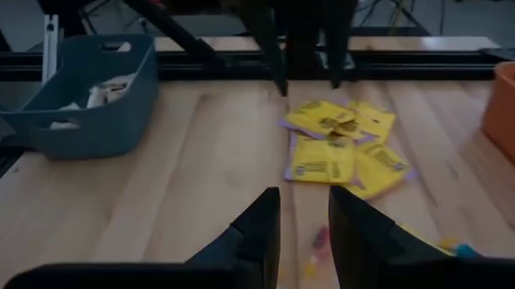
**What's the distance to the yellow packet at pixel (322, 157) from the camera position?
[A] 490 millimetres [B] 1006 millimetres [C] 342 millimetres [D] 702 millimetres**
[C] 342 millimetres

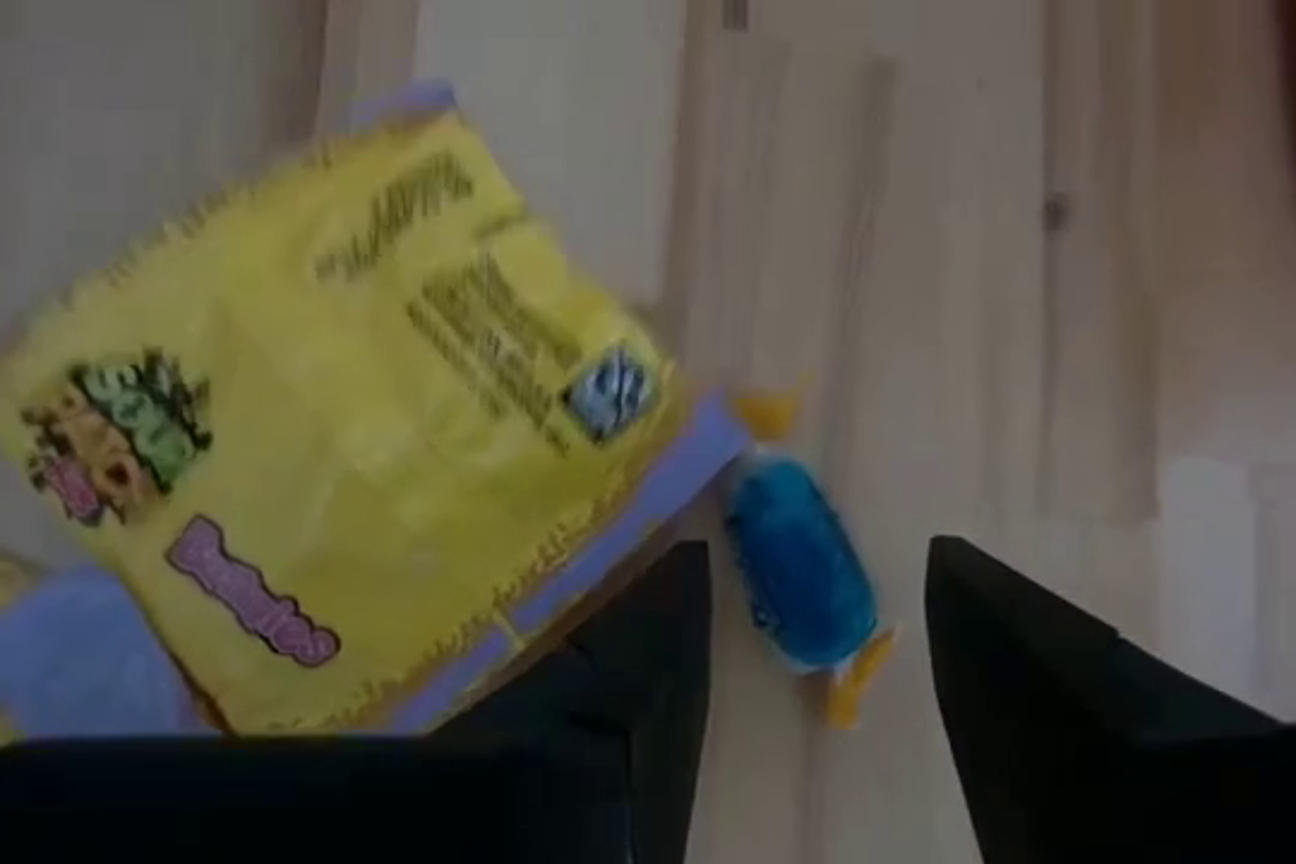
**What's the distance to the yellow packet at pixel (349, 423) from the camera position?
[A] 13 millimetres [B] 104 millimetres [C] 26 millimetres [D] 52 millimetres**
[B] 104 millimetres

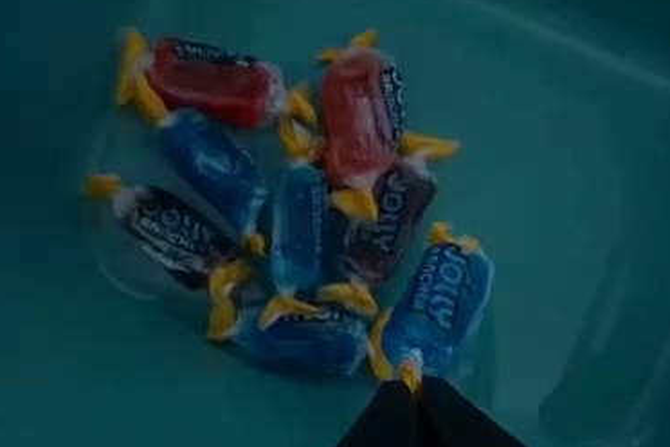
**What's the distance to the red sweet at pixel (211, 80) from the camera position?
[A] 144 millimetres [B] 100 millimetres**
[A] 144 millimetres

